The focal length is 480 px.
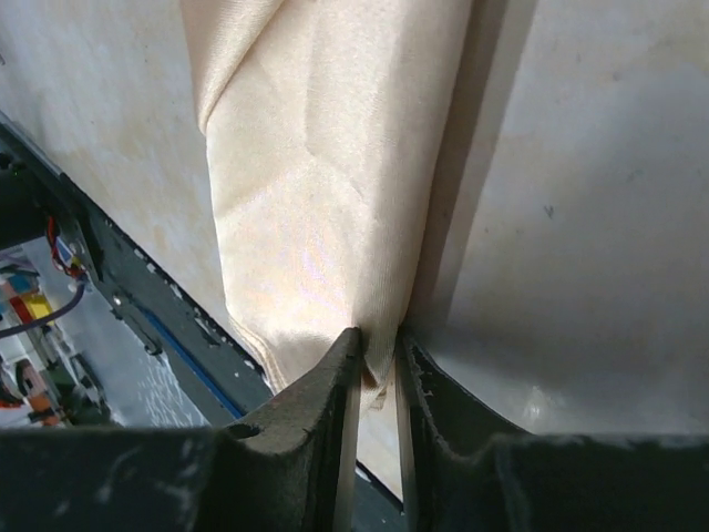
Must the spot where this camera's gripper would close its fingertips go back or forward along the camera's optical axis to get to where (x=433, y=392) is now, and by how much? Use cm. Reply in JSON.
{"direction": "back", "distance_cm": 5.7}

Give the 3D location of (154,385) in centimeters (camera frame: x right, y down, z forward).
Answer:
(-18.8, 11.3, 46.7)

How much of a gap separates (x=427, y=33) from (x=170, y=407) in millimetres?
447

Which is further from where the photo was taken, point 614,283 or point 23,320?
point 23,320

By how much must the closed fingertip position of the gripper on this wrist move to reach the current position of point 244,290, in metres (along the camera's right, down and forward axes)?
(-0.050, -0.012, 0.043)

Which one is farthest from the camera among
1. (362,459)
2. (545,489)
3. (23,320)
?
(23,320)

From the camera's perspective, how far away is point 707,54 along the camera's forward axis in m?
0.07

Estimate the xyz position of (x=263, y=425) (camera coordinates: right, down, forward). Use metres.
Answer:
(-0.014, 0.025, 0.077)

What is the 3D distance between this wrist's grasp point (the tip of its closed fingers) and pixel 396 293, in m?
0.02

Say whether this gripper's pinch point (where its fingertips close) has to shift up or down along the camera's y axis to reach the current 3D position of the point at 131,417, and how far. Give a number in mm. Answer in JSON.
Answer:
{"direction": "down", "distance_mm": 192}

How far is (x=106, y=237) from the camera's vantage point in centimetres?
37.2

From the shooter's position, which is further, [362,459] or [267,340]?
[362,459]

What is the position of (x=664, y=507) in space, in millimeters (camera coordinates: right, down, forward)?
(20, 15, 29)

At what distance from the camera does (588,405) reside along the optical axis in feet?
0.35

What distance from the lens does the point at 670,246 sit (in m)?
0.08

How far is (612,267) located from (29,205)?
467 millimetres

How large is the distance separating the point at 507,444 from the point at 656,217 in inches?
2.52

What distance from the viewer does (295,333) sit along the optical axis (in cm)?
17.7

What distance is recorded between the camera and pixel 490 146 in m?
0.10

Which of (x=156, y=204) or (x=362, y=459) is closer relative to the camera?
(x=362, y=459)

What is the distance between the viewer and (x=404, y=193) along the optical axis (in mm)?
118

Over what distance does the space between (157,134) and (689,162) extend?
0.699 ft

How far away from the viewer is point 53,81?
306 mm

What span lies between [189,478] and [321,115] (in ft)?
0.37

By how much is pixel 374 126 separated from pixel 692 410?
9.2 centimetres

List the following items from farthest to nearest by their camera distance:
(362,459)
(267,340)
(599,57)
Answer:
(362,459)
(267,340)
(599,57)

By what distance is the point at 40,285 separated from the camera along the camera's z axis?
32.90 inches
